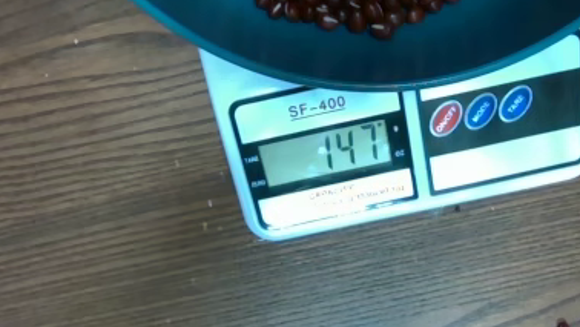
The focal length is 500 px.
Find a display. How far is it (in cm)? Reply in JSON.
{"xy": [338, 149], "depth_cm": 20.5}
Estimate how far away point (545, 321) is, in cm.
24.5
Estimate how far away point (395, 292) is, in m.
0.239
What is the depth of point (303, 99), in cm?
19.7
